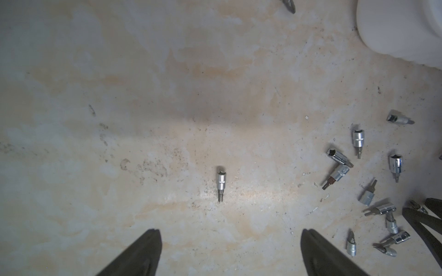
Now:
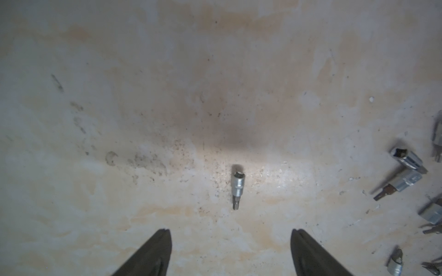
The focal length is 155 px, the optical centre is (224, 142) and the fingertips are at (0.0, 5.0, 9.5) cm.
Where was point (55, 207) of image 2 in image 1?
[72, 208]
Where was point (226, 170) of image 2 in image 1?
[212, 170]
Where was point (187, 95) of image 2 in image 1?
[183, 117]
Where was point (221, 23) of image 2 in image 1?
[206, 73]
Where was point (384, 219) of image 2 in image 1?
[334, 206]
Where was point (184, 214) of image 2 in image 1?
[179, 209]
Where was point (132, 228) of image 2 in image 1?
[136, 224]
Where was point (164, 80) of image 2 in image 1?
[168, 107]
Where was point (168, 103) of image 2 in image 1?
[170, 122]
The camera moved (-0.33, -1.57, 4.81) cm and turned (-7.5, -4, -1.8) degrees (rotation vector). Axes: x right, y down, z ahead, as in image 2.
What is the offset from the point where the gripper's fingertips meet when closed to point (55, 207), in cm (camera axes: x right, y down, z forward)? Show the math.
Match in image 1: (72, 208)
Lens distortion: small
With the camera's turn undone = (72, 208) rotated by (7.5, 4, 1.8) degrees = (96, 178)
Shift in x = 96 - 55 = 41 px
Pixels from centre = 96 - 224 = -128 px
Depth = (focal length * move right - pixels from centre * move ahead) / shift = (155 * (-0.33) - (-128) * 4.81) / 41 = (-51.15 - (-615.68)) / 41 = 564.53 / 41 = 13.8 cm
Right of the camera ≈ -15.1 cm
Down from the camera ≈ 5.4 cm
From the fingertips = (right, down, depth) - fingertips = (-15.1, 5.4, 13.8) - (0.0, 5.0, 9.5) = (-15.1, 0.4, 4.3) cm
Between the fingers? no
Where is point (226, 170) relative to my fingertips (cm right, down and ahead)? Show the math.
Match in image 1: (212, 170)
Lens distortion: small
With the camera's turn undone = (212, 170) rotated by (7.5, 4, 1.8) degrees = (222, 149)
Shift in y = 149 - 170 = -21 px
Pixels from centre = 149 - 142 = 7 px
Depth = (focal length * move down - pixels from centre * move ahead) / shift = (155 * (-1.57) - 7 * 4.81) / (-21) = (-243.35 - 33.67) / (-21) = -277.02 / (-21) = 13.2 cm
Right of the camera ≈ 0.2 cm
Down from the camera ≈ 2.2 cm
From the fingertips = (right, down, depth) - fingertips = (0.2, 2.2, 13.2) - (0.0, 5.0, 9.5) = (0.2, -2.8, 3.7) cm
Between the fingers? no
